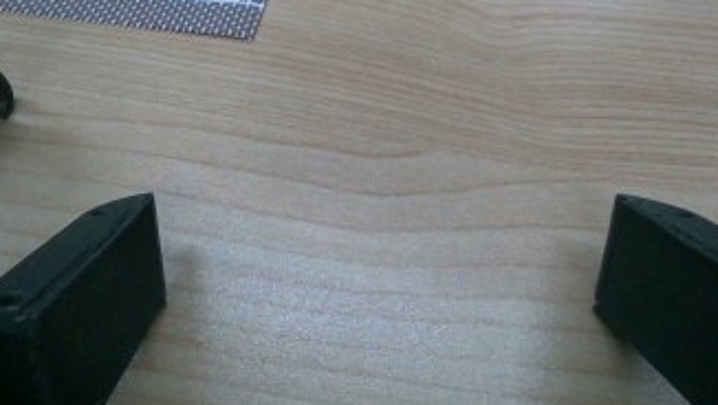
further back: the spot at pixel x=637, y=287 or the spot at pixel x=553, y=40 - The spot at pixel x=553, y=40.
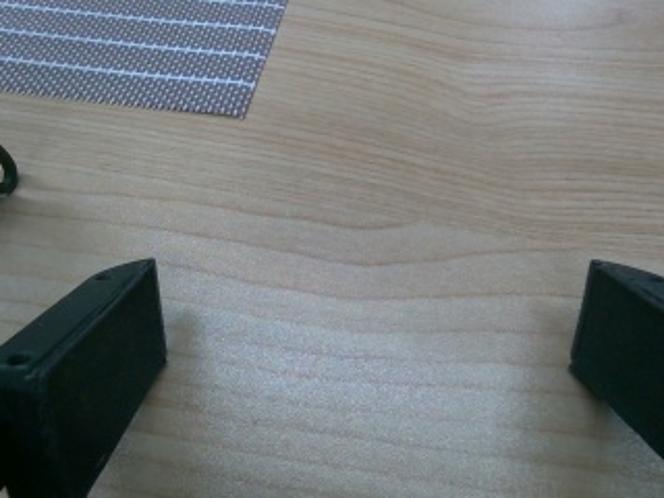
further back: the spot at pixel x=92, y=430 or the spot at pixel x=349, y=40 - The spot at pixel x=349, y=40.
